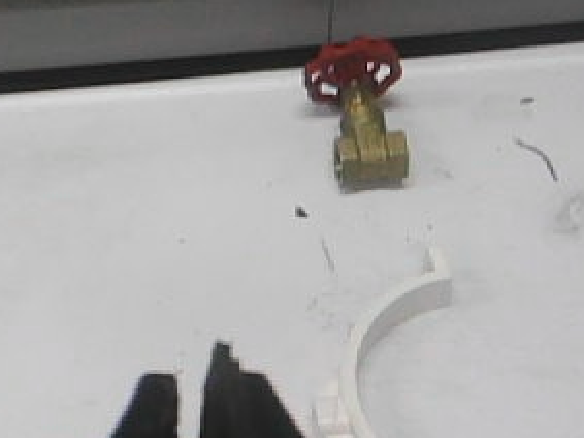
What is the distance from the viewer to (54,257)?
0.47 metres

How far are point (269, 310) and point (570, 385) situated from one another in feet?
0.42

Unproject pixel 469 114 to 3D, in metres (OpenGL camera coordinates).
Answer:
(0.093, 0.055, -0.545)

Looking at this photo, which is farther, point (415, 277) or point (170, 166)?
point (170, 166)

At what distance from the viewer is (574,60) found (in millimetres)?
576

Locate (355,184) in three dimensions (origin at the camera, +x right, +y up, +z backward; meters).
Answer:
(0.032, 0.017, -0.508)

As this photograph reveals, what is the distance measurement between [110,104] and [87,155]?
0.04 metres

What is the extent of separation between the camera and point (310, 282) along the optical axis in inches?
18.36

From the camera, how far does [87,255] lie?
474 mm

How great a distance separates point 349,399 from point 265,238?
4.10 inches

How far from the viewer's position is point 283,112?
1.790 feet

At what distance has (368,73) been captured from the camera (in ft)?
1.71

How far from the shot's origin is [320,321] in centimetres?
45.1

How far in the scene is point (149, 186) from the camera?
505 millimetres

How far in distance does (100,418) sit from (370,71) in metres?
0.23

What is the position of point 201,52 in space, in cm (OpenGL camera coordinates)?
(-5.1, 9.3, -56.4)

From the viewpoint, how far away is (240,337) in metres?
0.44

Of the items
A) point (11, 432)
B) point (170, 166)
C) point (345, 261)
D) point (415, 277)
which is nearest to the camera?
point (11, 432)

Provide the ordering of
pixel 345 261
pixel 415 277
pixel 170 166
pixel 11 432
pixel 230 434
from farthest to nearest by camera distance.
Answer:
1. pixel 170 166
2. pixel 345 261
3. pixel 415 277
4. pixel 11 432
5. pixel 230 434

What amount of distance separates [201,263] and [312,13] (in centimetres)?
16.4

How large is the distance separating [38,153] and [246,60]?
0.13 metres

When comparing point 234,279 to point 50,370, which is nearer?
point 50,370

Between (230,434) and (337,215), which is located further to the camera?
(337,215)
